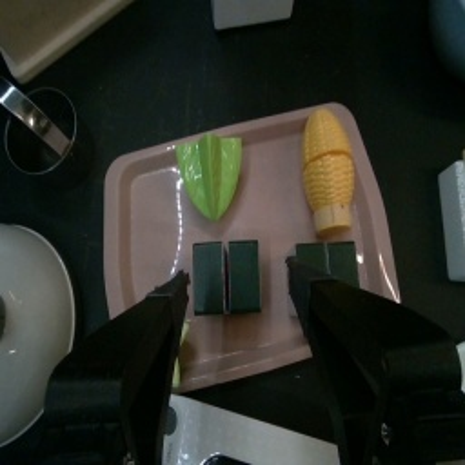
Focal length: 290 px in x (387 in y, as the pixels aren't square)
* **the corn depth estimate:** 20.2 centimetres.
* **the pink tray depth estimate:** 23.5 centimetres.
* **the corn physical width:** 3.4 centimetres.
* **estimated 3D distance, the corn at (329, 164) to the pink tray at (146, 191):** 14.5 centimetres.
